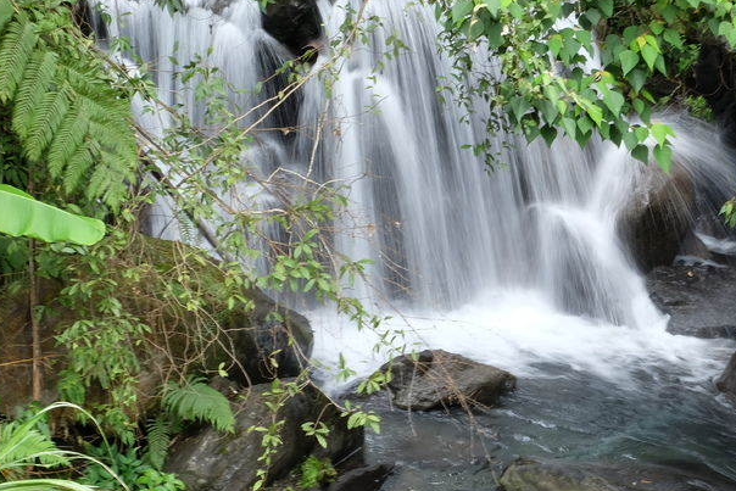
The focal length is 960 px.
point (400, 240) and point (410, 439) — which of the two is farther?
point (400, 240)

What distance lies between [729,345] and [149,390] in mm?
5431

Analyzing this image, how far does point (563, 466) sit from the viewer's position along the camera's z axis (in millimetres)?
6353

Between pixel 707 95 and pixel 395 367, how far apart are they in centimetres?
581

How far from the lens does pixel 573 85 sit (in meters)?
5.08

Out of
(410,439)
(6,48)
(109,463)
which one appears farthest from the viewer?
(410,439)

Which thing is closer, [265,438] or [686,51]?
[265,438]

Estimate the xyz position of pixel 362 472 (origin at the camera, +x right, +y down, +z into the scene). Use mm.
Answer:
(-34, 1500, 6331)

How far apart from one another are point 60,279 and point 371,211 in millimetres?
3938

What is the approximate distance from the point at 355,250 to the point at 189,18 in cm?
289

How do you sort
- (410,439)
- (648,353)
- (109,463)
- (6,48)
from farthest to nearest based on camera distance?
1. (648,353)
2. (410,439)
3. (109,463)
4. (6,48)

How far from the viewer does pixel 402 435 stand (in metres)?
7.04

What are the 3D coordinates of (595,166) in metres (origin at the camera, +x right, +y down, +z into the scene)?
(2.52, -0.88, 10.49)

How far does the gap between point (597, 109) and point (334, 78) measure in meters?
1.70

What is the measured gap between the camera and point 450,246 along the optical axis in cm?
965

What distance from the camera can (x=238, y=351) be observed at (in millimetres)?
6493

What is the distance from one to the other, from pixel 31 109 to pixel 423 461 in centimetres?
357

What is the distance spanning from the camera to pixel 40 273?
18.4 ft

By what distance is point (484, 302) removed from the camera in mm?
9509

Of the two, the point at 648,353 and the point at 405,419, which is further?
the point at 648,353

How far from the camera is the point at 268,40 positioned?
998 centimetres

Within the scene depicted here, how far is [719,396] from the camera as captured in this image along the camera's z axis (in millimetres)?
7771

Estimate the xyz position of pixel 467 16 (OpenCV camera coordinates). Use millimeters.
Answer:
(535, -1230, 5115)
